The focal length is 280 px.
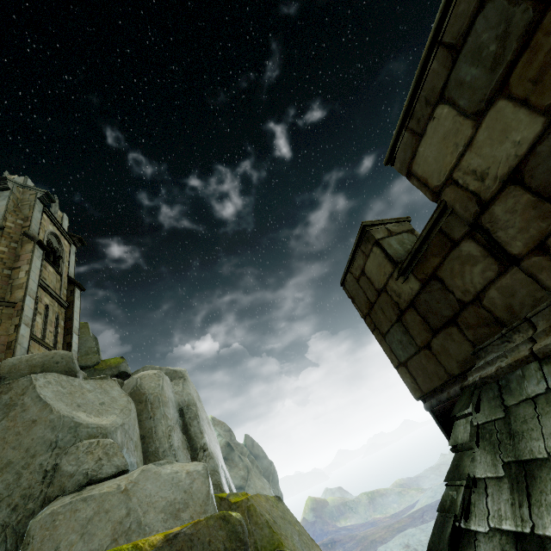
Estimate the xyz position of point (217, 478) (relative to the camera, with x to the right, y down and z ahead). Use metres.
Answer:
(-2.92, 10.18, 13.83)

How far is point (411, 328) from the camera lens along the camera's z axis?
3.19 meters

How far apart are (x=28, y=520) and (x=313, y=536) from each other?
75939 millimetres

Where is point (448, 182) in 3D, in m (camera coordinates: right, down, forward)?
(1.43, -0.76, 2.27)

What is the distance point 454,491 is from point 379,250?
92.4 inches

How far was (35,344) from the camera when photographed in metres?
13.9

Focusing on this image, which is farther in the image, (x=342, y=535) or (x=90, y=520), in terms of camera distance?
(x=342, y=535)

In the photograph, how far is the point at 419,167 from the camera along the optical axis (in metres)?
2.48

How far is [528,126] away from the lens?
1679mm

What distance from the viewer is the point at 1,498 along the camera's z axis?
7.14 m

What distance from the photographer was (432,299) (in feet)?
9.09

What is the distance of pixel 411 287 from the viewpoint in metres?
3.00

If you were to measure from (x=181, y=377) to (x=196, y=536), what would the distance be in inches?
639

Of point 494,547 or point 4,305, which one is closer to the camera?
point 494,547

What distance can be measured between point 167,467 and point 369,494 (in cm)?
8137

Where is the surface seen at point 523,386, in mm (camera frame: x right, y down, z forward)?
(1634, 733, 1812)

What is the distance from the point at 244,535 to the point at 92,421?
759 centimetres

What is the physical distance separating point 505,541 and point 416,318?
5.94 ft

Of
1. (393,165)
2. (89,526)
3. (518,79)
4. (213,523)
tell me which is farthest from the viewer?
(89,526)

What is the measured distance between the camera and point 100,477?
739 centimetres

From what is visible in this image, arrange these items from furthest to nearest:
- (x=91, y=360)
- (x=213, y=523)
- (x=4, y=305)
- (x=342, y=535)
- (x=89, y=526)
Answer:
(x=342, y=535)
(x=91, y=360)
(x=4, y=305)
(x=89, y=526)
(x=213, y=523)

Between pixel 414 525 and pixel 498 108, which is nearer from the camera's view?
pixel 498 108

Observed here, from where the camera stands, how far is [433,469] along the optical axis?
77.4 metres
